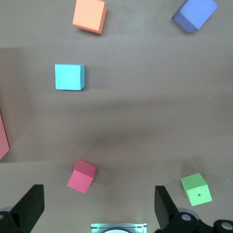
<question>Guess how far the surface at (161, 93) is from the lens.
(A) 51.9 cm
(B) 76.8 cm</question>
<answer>(A) 51.9 cm</answer>
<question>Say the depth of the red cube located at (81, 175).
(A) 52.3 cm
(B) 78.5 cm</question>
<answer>(A) 52.3 cm</answer>
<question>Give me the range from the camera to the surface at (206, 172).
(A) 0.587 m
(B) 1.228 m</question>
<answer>(A) 0.587 m</answer>
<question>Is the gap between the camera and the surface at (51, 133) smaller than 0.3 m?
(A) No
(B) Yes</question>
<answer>(A) No</answer>
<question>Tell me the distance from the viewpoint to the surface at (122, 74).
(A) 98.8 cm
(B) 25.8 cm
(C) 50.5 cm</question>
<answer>(C) 50.5 cm</answer>
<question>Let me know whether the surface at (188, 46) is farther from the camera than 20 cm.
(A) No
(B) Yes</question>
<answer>(B) Yes</answer>
